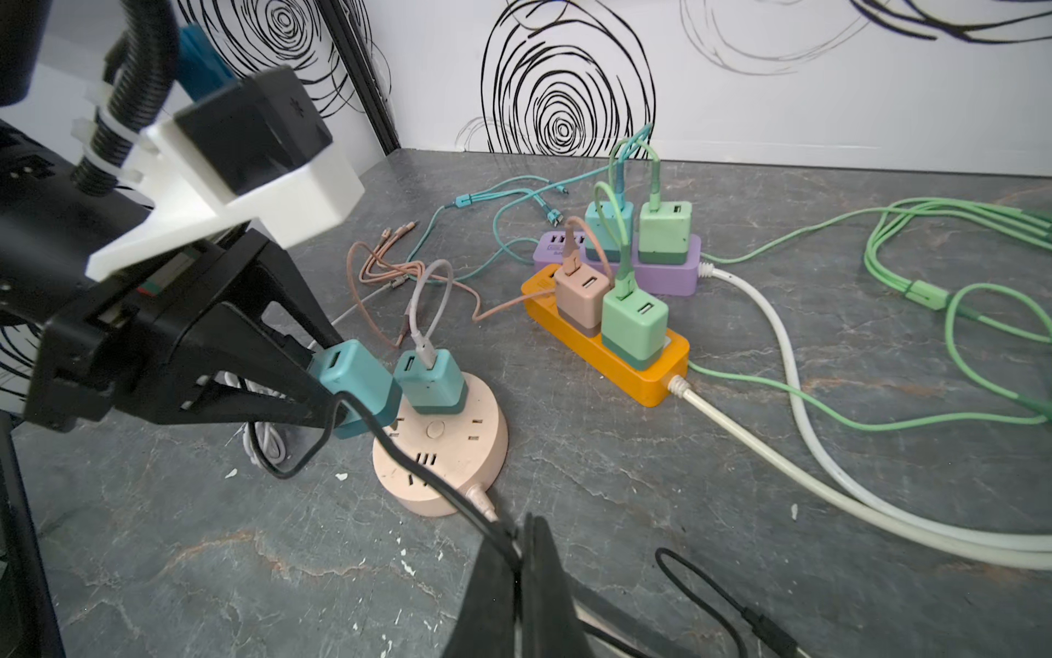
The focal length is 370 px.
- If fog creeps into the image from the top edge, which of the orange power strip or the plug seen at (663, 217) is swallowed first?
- the plug
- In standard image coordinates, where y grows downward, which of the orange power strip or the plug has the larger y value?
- the orange power strip
